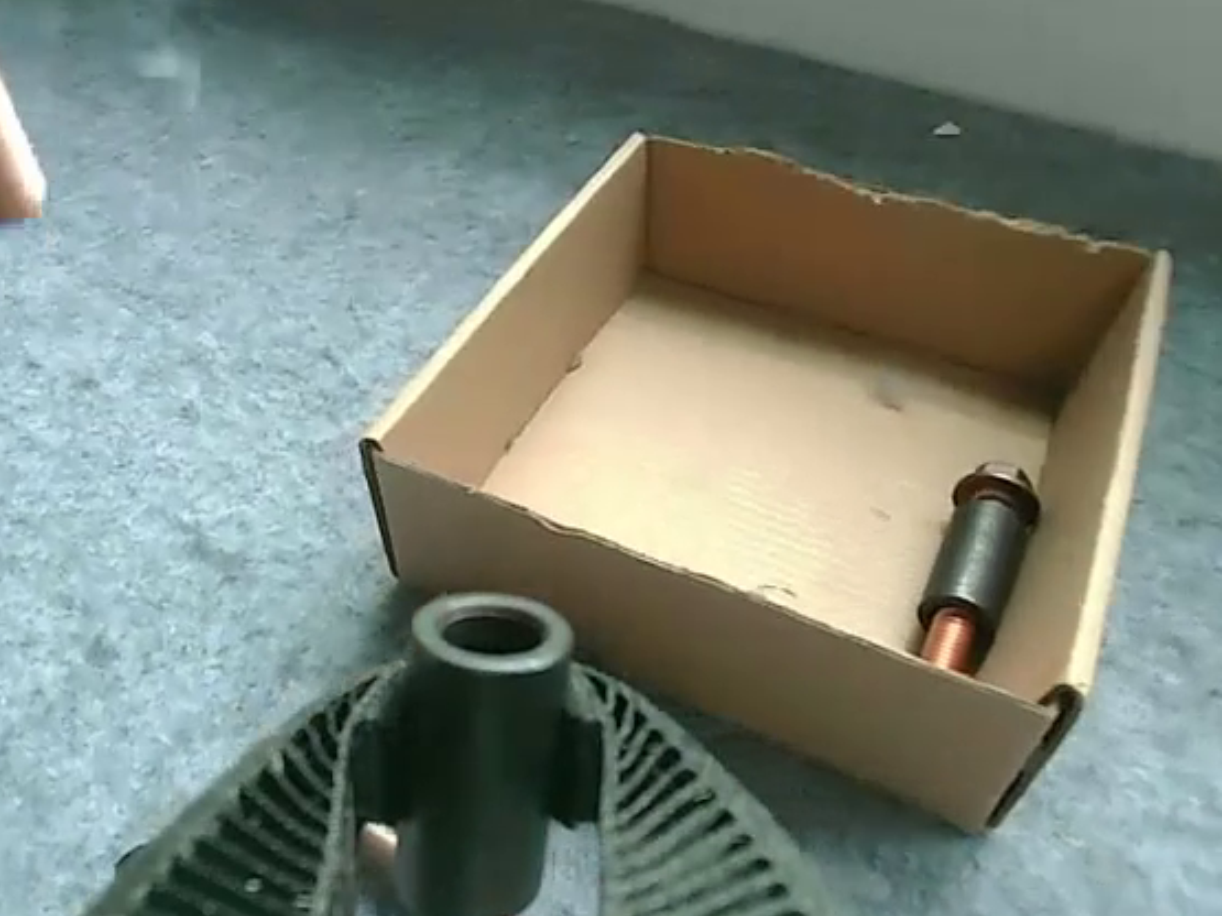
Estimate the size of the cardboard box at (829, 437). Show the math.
True size ≈ 15.3 cm
Opposite edges: (494, 290), (1115, 563)
Apparent size = √((1115 - 494)² + (563 - 290)²) = 678 px
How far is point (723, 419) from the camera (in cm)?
29.1
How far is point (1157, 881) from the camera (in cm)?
19.8
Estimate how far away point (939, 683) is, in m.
0.18
